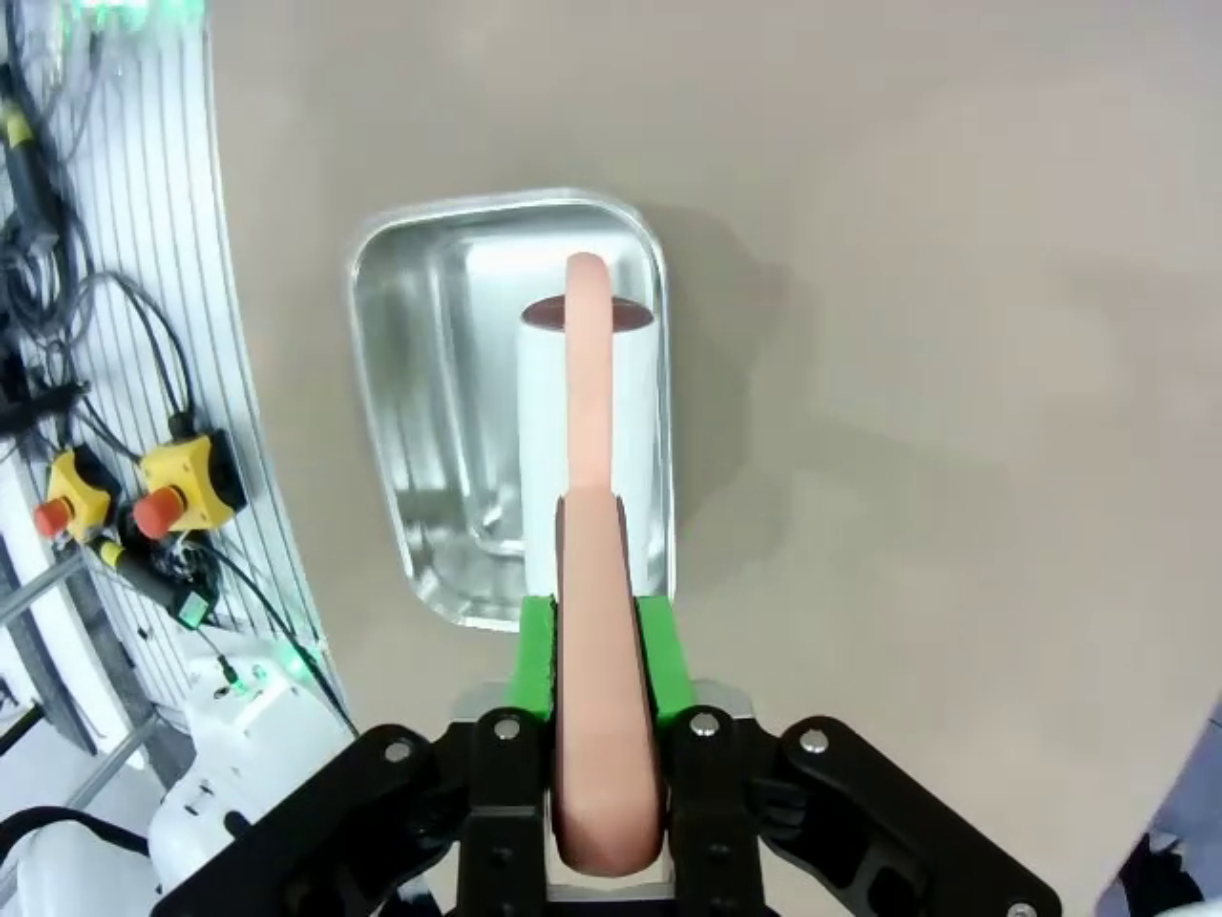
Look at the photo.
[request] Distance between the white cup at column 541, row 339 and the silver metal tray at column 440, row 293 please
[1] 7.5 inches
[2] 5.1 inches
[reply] 2
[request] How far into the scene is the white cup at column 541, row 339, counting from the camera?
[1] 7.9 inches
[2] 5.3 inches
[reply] 1
